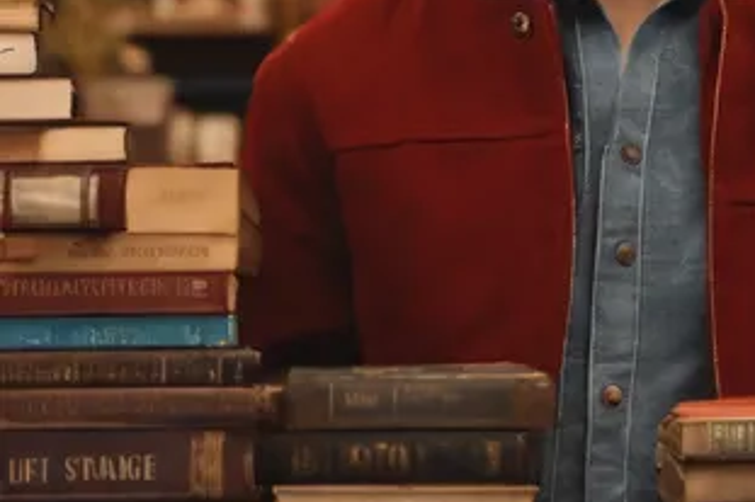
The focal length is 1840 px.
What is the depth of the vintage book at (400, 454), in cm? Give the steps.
Edges: (258, 458), (542, 458)
Actual span ≈ 14.0 cm
Span in pixels = 542 − 258 = 284 px
Distance from the camera = focal length × actual span ÷ span in pixels = 1840 × 14.0 ÷ 284 = 90.7 cm
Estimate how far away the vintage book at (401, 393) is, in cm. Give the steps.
Edges: (282, 396), (553, 396)
Actual span ≈ 13.4 cm
Span in pixels = 553 − 282 = 271 px
Distance from the camera = focal length × actual span ÷ span in pixels = 1840 × 13.4 ÷ 271 = 91.0 cm
